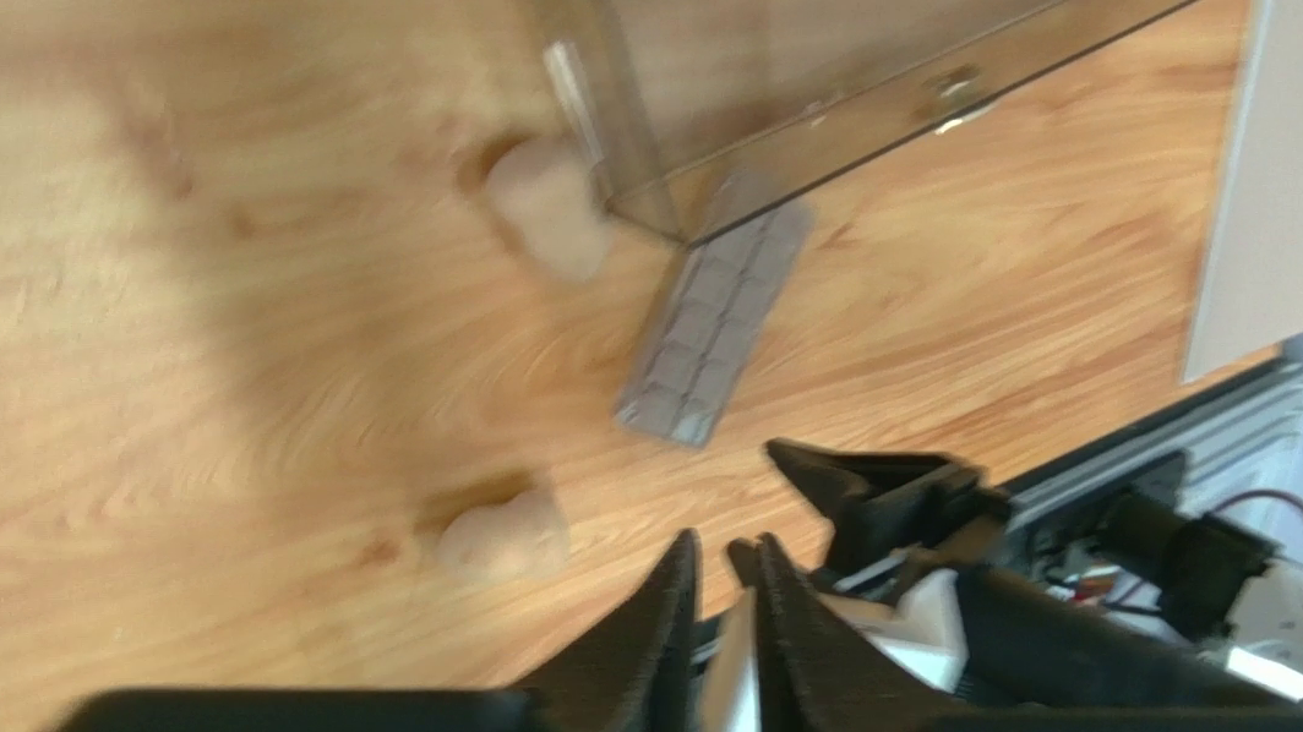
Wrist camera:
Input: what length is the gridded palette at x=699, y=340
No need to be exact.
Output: 11 cm
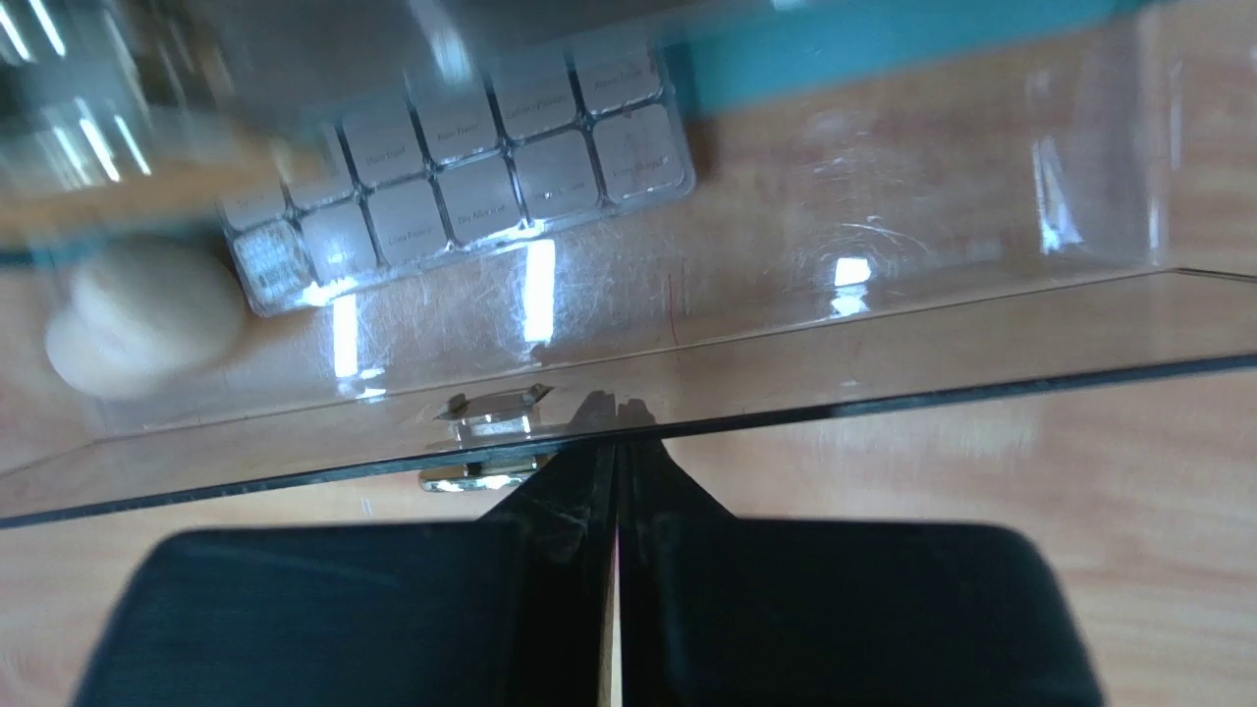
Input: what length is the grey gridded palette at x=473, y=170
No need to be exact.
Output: 14 cm
